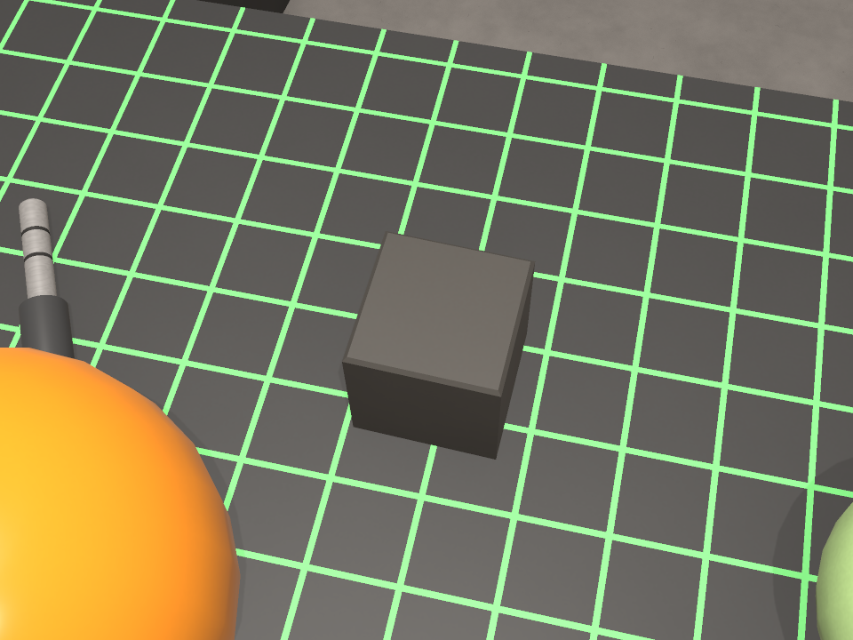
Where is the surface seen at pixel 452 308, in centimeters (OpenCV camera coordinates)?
(0.5, -0.2, 22.8)

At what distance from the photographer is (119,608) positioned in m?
0.165

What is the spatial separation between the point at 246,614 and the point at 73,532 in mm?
73

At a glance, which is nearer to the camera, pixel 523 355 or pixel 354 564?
pixel 354 564

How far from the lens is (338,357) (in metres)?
0.258

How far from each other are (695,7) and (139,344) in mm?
1308

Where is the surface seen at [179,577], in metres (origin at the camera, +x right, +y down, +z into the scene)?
(-0.037, 0.039, 0.174)

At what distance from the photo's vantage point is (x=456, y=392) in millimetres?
222

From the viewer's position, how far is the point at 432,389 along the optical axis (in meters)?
0.223

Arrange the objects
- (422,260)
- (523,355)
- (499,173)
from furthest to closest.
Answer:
1. (499,173)
2. (523,355)
3. (422,260)

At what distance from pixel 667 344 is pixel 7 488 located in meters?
0.150

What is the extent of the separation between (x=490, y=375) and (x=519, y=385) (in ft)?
0.116

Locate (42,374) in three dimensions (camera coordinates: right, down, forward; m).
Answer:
(-0.061, 0.009, 0.182)

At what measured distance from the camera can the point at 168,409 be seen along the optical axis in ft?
0.829

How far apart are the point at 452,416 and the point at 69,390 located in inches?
3.15

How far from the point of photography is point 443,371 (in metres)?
0.221

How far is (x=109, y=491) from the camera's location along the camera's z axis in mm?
170

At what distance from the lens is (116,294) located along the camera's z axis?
26.8cm

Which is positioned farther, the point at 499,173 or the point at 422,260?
the point at 499,173

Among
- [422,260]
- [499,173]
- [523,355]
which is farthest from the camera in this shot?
[499,173]

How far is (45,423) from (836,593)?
132mm

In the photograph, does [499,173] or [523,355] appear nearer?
[523,355]

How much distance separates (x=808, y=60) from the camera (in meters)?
1.394
